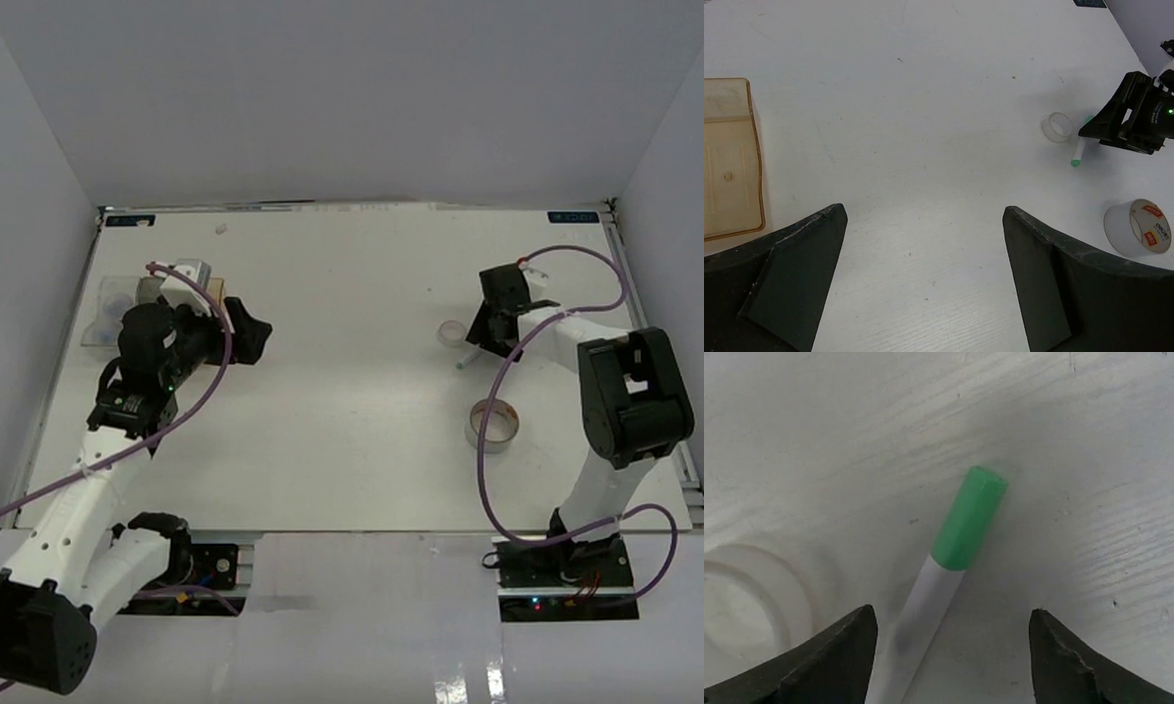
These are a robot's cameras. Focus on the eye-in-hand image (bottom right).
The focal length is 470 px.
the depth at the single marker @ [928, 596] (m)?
About 0.152 m from the camera.
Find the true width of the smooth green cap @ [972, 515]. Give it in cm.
About 1.3 cm, judging by the image.
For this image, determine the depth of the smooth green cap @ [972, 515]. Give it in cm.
13.7 cm.
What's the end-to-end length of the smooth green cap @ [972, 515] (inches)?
Approximately 1.3 in.
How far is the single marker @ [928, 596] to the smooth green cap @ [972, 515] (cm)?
3.2 cm or so.
